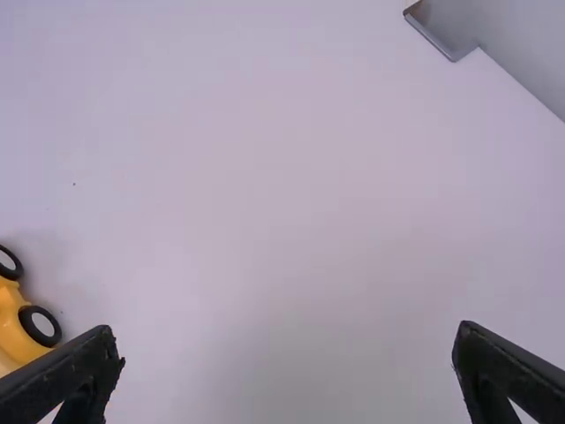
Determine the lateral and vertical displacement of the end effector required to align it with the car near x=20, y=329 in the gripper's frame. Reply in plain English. Shift 139mm left and 59mm down.
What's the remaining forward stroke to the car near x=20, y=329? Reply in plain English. Around 65mm forward.
